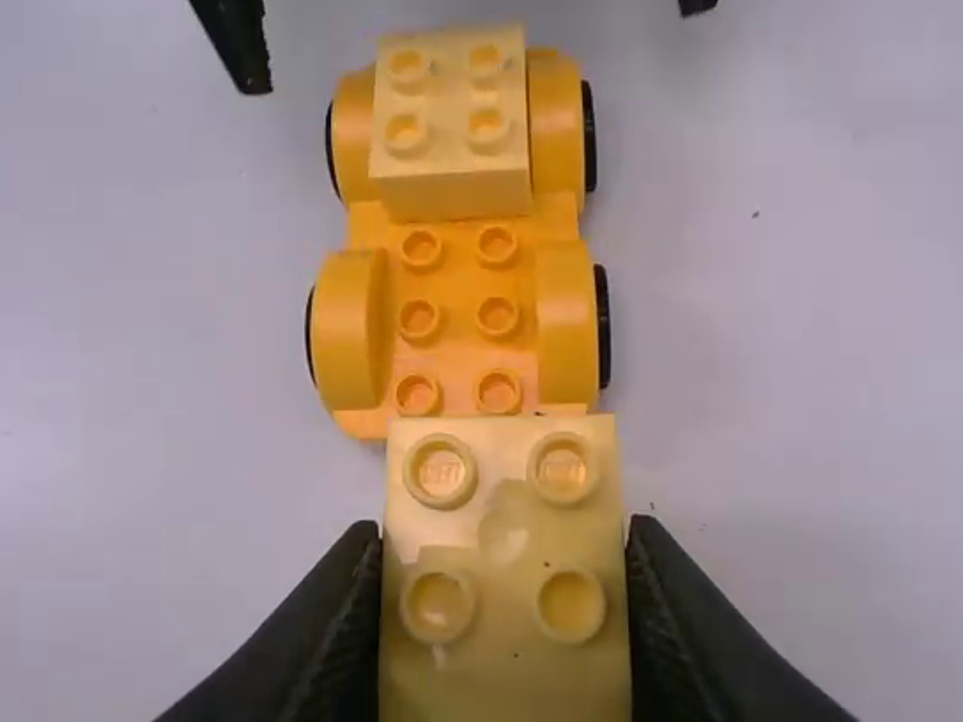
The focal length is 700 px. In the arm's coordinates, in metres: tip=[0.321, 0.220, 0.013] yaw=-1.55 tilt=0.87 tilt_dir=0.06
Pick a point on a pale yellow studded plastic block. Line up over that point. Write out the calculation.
Pale yellow studded plastic block: at (503, 629)
Where the gripper would land: (508, 559)
Offset right in the picture ~ 0.000 m
Offset up in the picture ~ -0.008 m
Picture right, in the arm's axes = (cos(yaw), sin(yaw)) = (cos(-1.55), sin(-1.55)) = (0.021, -1.000)
Picture up, in the arm's axes = (-sin(yaw), cos(yaw)) = (1.000, 0.021)
Move = offset right * picture right + offset up * picture up = 0.000 * (0.021, -1.000) + (-0.008) * (1.000, 0.021) = (-0.008, 0.000) m
New position = tip + move = (0.321, 0.220) + (-0.008, 0.000) = (0.313, 0.220) m
Length of the move = sqrt((-0.008)**2 + 0.000**2) = 0.008 m
Already lined up (within 0.02 m)? 0.008 < 0.02, so yes
